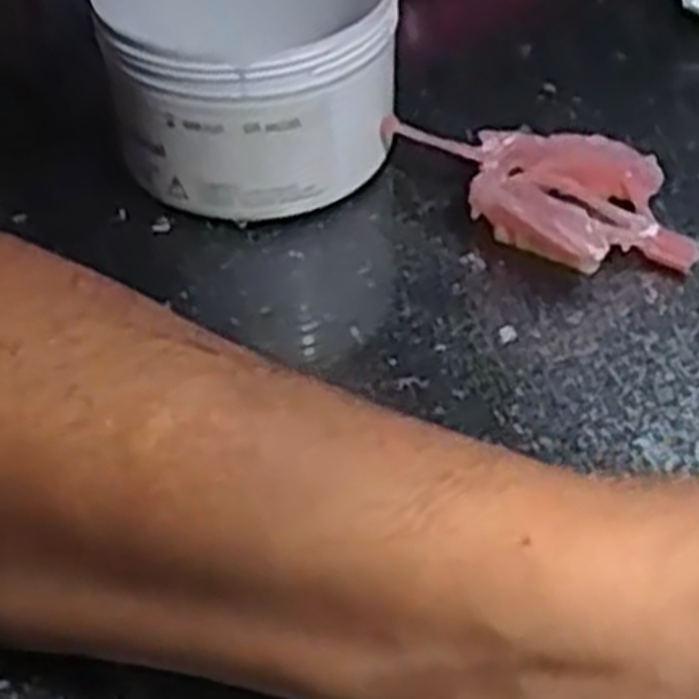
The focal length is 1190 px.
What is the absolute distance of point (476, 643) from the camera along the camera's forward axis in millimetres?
205

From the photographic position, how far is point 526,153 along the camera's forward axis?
362mm

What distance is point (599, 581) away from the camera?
19.9 cm

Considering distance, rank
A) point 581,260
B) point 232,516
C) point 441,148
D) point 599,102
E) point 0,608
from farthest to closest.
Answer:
point 599,102 → point 441,148 → point 581,260 → point 0,608 → point 232,516

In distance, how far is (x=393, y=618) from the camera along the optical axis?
0.684 feet

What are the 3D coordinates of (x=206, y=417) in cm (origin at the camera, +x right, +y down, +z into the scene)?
(-2.6, 1.2, 21.5)

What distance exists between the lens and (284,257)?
1.182 ft

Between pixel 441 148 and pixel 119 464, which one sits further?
pixel 441 148

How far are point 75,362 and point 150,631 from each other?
0.05 metres

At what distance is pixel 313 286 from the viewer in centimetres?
34.9

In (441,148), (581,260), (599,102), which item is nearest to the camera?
(581,260)

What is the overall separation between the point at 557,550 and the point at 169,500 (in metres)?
0.07

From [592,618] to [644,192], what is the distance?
7.70 inches

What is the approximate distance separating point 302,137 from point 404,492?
166mm

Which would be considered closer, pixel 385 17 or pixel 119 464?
pixel 119 464

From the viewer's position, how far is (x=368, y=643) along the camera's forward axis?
21.3cm

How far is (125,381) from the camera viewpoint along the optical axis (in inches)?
8.61

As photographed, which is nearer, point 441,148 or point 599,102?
point 441,148

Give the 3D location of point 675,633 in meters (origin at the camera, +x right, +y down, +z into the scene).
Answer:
(0.053, 0.047, 0.194)

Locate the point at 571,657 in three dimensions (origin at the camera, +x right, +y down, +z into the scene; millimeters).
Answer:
(38, 52, 199)

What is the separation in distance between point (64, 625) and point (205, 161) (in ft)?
0.52

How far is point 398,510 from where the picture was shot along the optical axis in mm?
204

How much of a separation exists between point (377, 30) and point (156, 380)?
16.3 centimetres
